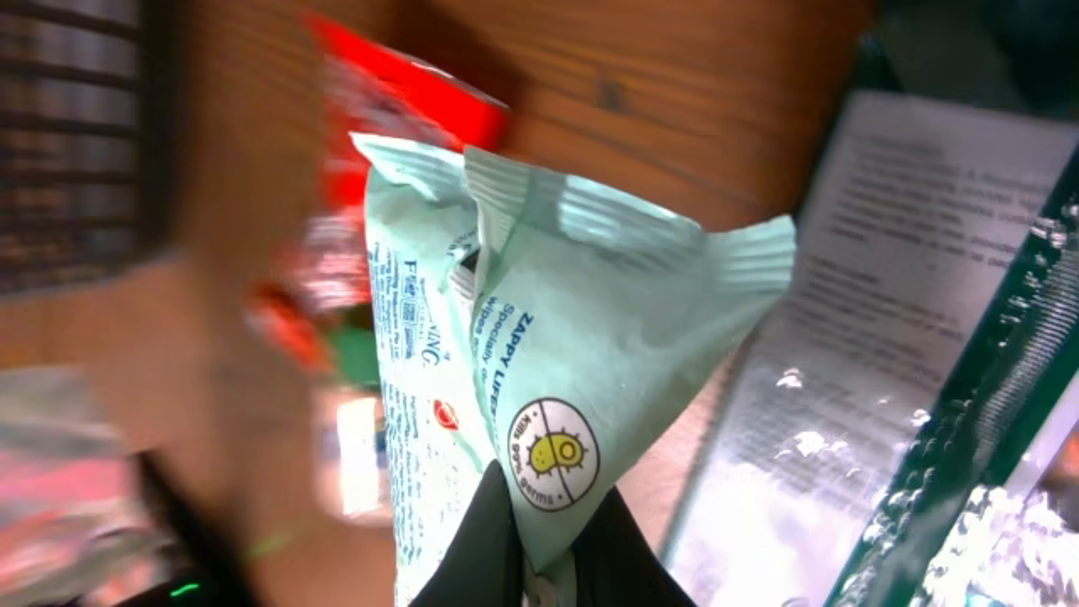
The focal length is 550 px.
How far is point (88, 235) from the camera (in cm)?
42.2
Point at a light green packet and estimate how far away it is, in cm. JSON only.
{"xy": [575, 368], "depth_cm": 7.2}
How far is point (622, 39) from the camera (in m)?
0.199
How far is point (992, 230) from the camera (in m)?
0.136
